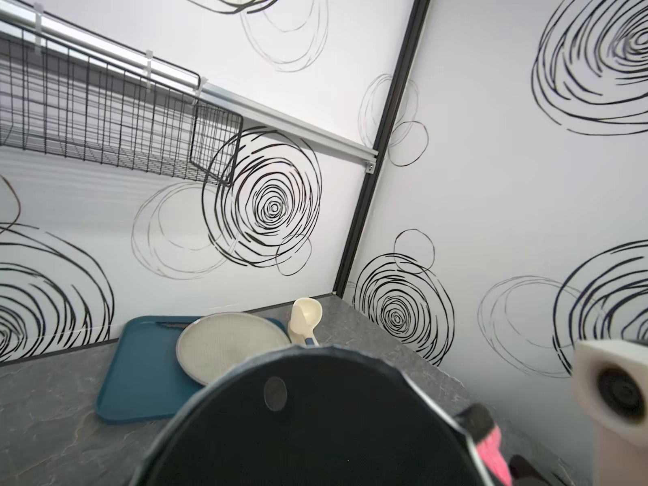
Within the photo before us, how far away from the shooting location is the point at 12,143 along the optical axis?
0.341 m

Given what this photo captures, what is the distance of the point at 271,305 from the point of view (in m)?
0.741

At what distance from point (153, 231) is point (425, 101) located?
0.712 metres

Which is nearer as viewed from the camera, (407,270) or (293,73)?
(293,73)

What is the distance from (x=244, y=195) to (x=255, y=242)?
113 mm

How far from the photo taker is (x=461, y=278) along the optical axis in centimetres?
67.3

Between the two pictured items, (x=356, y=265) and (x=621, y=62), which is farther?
(x=356, y=265)

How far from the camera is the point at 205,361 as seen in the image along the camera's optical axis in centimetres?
45.6

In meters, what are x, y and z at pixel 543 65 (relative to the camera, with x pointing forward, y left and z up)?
(0.565, -0.441, 0.335)

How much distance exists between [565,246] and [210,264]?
72.1cm

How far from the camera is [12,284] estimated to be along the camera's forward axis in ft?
1.252

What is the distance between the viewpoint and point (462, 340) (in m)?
0.672

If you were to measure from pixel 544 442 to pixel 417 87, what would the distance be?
82.0cm

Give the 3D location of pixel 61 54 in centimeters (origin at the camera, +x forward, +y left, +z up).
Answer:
(31.5, 31.4, 21.1)

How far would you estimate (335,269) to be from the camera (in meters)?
0.890

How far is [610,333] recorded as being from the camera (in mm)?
502

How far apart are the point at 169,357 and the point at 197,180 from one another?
0.304m

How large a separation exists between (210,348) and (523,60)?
832 millimetres

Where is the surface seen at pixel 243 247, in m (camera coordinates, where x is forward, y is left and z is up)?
(0.629, 0.189, -0.011)

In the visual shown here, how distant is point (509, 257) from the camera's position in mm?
605

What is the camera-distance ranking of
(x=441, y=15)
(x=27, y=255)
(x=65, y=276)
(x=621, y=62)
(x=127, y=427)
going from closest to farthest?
(x=127, y=427) < (x=27, y=255) < (x=65, y=276) < (x=621, y=62) < (x=441, y=15)

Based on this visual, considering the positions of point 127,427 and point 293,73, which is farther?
point 293,73

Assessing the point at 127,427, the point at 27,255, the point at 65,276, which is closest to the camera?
the point at 127,427
